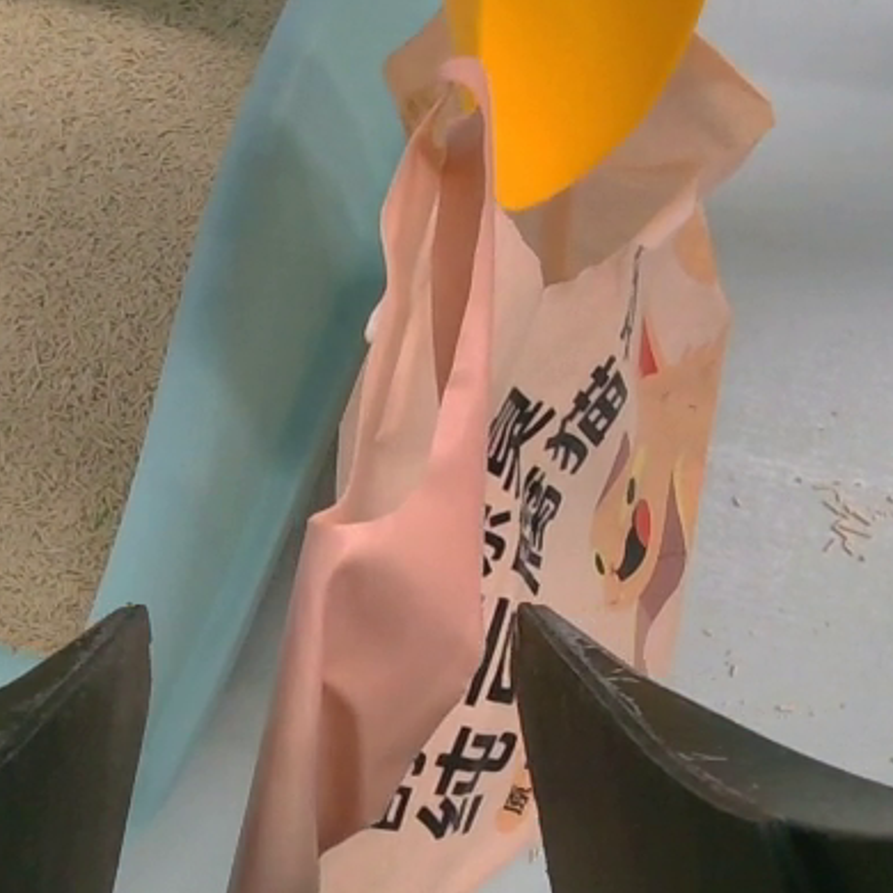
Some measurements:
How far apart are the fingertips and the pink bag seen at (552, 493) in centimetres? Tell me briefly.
9.2 centimetres.
